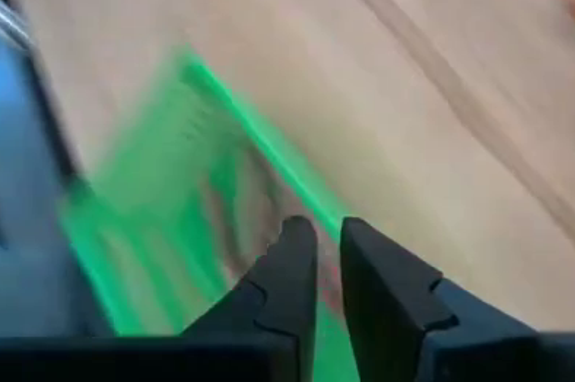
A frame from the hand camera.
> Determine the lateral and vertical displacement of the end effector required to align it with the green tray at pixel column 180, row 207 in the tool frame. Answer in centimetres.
7.0 centimetres to the left and 6.2 centimetres down
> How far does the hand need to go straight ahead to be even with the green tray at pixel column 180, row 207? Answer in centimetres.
13.8 centimetres
